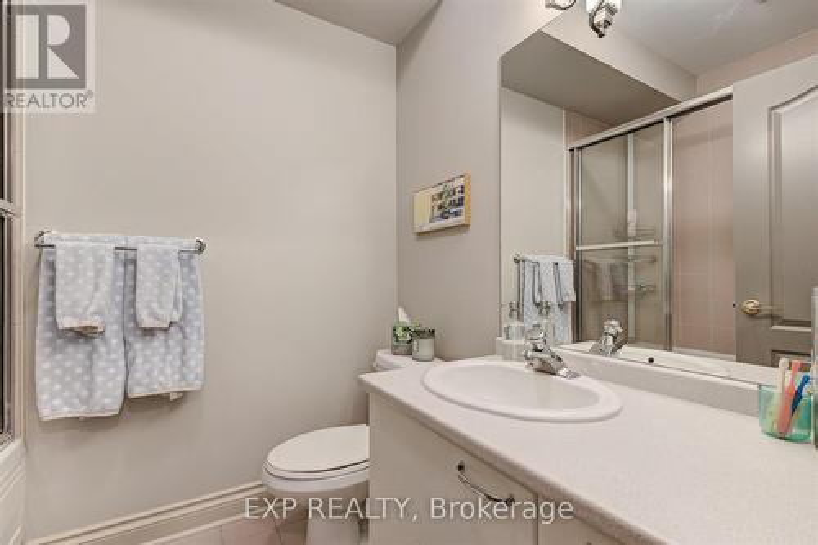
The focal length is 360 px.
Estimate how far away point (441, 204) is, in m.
1.591
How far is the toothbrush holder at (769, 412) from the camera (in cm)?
62.9
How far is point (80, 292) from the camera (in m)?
1.177
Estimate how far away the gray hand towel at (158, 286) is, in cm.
128.4
